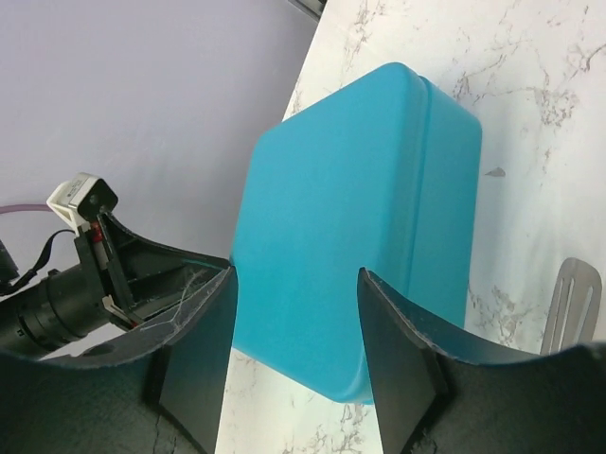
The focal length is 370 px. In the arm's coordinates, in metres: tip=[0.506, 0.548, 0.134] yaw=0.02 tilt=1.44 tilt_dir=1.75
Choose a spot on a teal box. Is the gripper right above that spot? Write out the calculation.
Teal box: at (363, 180)
Where the gripper would land: (451, 322)
Gap right in the picture ≈ 0.005 m (measured parallel to the ground, though from here the point appears left of the landing spot)
Gap up in the picture ≈ 0.065 m
Picture right, in the arm's axes = (cos(yaw), sin(yaw)) = (cos(0.02), sin(0.02)) = (1.000, 0.020)
Picture up, in the arm's axes = (-sin(yaw), cos(yaw)) = (-0.020, 1.000)
Move = gap right * picture right + gap up * picture up = 0.005 * (1.000, 0.020) + 0.065 * (-0.020, 1.000) = (0.004, 0.065) m
New position = tip + move = (0.506, 0.548) + (0.004, 0.065) = (0.510, 0.613) m
Distance to move = sqrt(0.004^2 + 0.065^2) = 0.065 m
Lined up (within 0.02 m)? 0.065 >= 0.02, so no
